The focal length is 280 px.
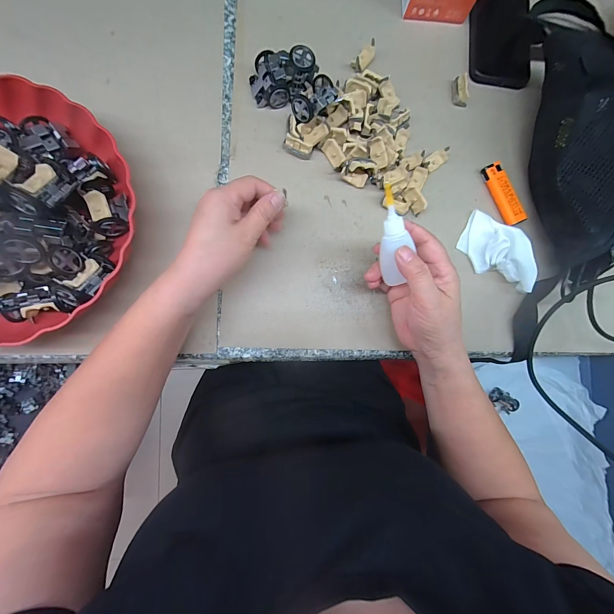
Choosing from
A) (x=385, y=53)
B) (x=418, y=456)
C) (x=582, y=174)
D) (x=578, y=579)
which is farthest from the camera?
(x=385, y=53)

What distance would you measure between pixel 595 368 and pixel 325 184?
72.2 centimetres

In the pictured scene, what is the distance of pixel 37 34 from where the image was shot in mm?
325

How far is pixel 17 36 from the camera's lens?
1.054 feet

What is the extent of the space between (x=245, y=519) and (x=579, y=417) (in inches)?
30.24

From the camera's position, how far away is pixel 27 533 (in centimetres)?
17.6

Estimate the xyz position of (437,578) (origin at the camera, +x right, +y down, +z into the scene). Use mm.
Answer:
(71, 147, 150)

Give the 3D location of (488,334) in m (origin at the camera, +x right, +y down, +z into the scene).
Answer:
(0.218, 0.034, 0.338)

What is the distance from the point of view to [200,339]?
29.7 cm

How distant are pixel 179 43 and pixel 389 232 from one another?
34.5cm

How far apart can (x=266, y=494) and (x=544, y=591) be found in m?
0.165

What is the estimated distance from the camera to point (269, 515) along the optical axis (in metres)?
0.177

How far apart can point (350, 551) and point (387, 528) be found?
0.028 metres

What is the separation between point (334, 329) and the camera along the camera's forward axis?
31.7 cm

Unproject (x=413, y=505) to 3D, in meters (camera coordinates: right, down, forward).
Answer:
(0.073, 0.136, 0.191)

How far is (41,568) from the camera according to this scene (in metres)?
0.165

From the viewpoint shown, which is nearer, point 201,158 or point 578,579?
point 578,579

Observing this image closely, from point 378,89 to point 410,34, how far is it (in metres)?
0.109

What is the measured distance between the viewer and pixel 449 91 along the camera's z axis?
370 mm

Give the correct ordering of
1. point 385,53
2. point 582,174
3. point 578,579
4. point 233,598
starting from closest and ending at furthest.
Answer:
1. point 233,598
2. point 578,579
3. point 582,174
4. point 385,53

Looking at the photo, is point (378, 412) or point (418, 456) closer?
point (418, 456)

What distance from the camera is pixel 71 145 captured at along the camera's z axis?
0.955 ft

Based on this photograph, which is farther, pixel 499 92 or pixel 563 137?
pixel 499 92
